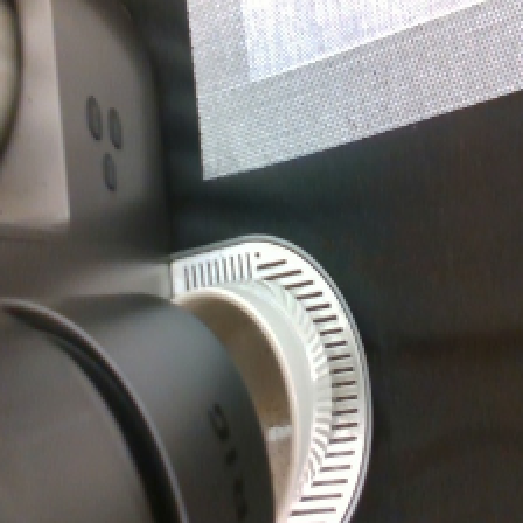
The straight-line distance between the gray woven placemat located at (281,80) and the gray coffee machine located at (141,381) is 28.6 centimetres.
